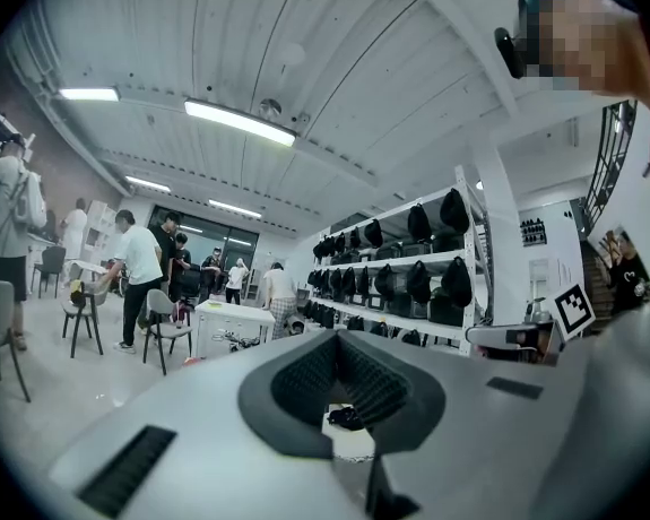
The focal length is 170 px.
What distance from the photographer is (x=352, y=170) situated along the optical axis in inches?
84.72

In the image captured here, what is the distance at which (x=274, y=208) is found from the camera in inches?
148.98

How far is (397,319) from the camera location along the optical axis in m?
1.071

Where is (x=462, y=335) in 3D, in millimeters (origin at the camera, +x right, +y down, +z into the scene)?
(690, 396, 683)

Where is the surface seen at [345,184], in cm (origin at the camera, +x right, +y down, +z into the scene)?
(34.3, -128.9, 273.2)

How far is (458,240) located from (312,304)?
1.778 m

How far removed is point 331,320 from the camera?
5.572ft

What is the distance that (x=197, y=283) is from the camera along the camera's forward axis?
3.835 meters

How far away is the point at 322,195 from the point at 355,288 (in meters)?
2.250

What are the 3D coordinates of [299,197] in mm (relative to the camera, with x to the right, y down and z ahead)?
(-553, -1311, 3402)

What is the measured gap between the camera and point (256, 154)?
7.287 feet

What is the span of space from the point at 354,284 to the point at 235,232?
4.723m

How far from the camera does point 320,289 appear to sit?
2.201 meters

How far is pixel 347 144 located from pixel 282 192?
6.107ft

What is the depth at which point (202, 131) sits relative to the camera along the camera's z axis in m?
1.747

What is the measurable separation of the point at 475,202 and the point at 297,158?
7.454 feet

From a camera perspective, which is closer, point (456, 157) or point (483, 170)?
point (483, 170)

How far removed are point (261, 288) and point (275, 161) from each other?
11.364ft

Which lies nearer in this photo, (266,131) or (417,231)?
(417,231)

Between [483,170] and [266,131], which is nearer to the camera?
[483,170]

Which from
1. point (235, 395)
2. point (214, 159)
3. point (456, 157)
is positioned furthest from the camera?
point (214, 159)

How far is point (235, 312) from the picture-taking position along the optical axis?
1691 mm

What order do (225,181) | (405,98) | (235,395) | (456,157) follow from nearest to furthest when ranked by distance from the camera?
(235,395) → (405,98) → (456,157) → (225,181)
